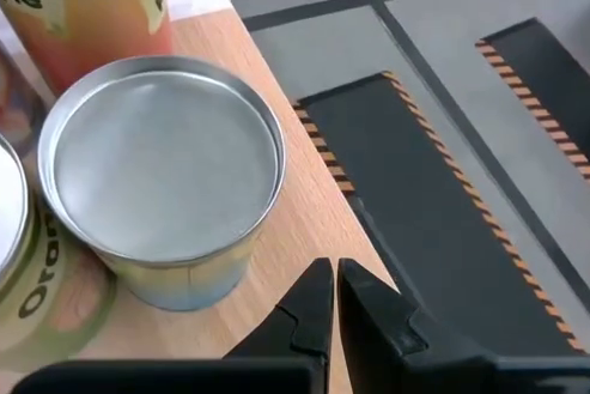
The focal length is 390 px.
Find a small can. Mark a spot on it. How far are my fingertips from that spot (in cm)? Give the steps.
Where the fingertips would meet: pixel (341, 282), depth ~ 10.9 cm
Small can: pixel (77, 35), depth ~ 14.1 cm
Forward = object depth - fingertip depth = 14.1 - 10.9 = 3.2 cm
Right of the fingertips ~ -9.3 cm
Down from the fingertips ~ -8.5 cm
Distance = sqrt(forward**2 + right**2 + down**2) = sqrt(3.2**2 + (-9.3)**2 + (-8.5)**2) = 13.0 cm
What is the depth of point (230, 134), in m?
0.130
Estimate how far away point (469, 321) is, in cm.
121.5
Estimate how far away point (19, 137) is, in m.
0.181
